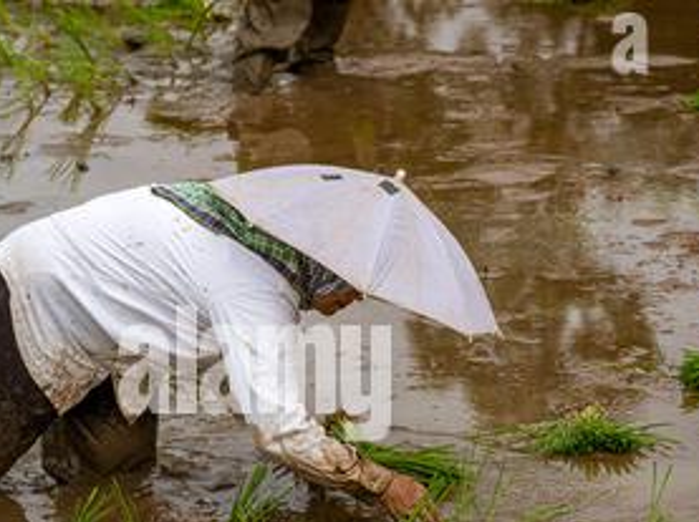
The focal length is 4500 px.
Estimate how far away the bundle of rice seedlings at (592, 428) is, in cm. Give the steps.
Endpoints: (526, 439), (652, 433)
Real size ≈ 31.4 cm
Size in pixels = √((652 - 526)² + (439 - 433)²) = 126 px
Distance from the camera = focal length × real size / size in pixels = 4500 × 31.4 / 126 = 1121.4 cm
